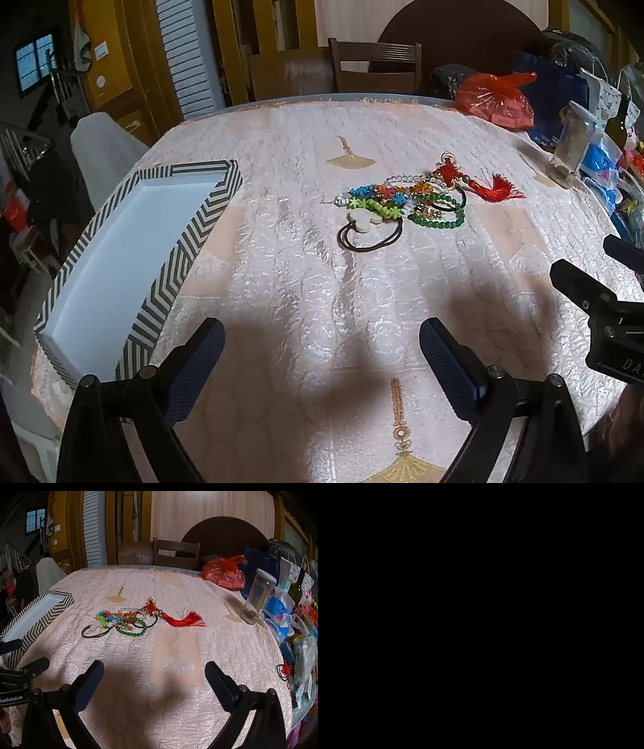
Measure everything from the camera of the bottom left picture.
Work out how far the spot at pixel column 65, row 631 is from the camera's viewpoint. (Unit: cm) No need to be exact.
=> ~26 cm
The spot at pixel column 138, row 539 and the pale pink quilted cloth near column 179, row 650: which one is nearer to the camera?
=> the pale pink quilted cloth near column 179, row 650
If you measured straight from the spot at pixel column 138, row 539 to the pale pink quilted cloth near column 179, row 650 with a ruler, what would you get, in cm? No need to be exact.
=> ~115 cm
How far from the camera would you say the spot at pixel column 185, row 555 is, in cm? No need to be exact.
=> ~95 cm
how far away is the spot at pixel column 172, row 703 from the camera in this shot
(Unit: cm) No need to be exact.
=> ~16 cm
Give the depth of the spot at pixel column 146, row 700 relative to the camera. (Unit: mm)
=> ~165 mm
